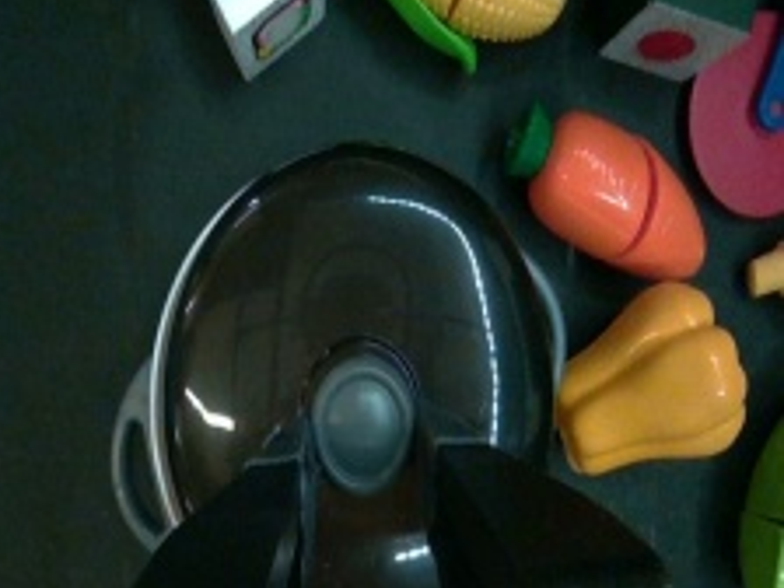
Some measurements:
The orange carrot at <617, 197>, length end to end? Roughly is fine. Approximately 8cm.
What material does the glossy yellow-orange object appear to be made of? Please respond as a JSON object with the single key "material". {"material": "plastic"}
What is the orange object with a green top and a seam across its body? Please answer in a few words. A toy carrot
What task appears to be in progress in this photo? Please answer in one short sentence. The gripper appears to be grasping or placing the lid of a pot by its knob.
